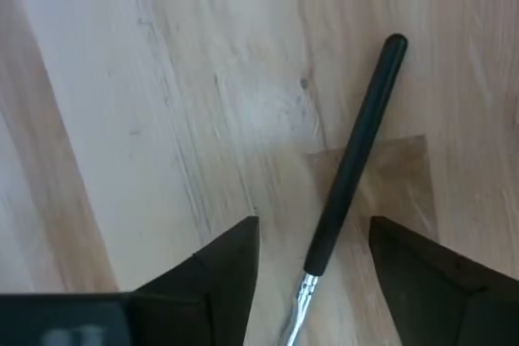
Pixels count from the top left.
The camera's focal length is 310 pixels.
> How far is the thin dark-handled brush seen at (353, 158) from the end of the gripper fingers? Answer in meters. No need to be exact.
0.03 m
